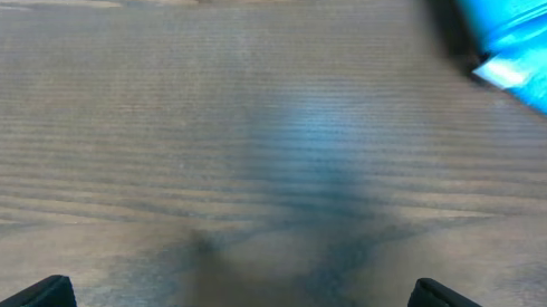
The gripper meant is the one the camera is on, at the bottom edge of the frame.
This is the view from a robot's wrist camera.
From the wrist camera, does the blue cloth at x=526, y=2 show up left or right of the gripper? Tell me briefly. Confirmed: right.
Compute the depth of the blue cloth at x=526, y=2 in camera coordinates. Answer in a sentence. That's 20.0 cm.
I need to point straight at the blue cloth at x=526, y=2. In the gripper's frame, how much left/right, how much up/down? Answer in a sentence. Move the gripper 16.2 cm right and 6.6 cm up.
